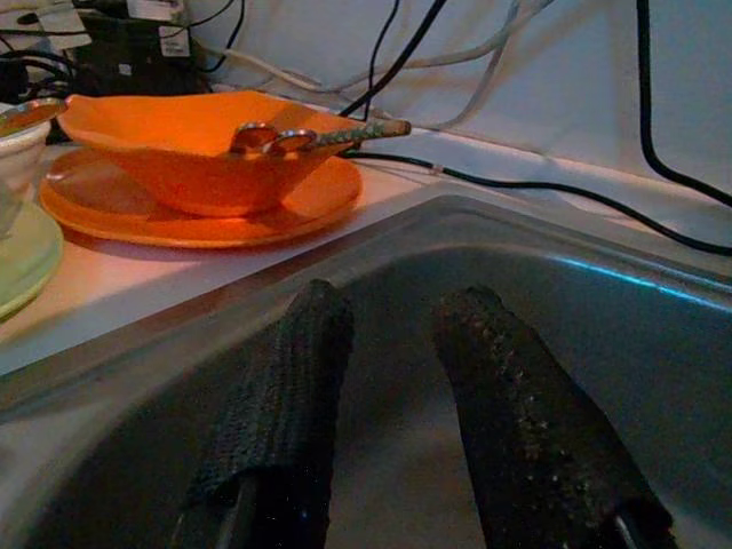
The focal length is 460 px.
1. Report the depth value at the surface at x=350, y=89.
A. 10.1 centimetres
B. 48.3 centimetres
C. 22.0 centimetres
B.
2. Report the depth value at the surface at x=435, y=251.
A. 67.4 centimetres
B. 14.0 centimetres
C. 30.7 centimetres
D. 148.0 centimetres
C.
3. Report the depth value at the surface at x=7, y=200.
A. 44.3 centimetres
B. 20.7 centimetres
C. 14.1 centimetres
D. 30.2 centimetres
B.
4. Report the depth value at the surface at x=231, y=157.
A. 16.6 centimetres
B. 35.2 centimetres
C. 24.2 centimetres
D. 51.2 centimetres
C.
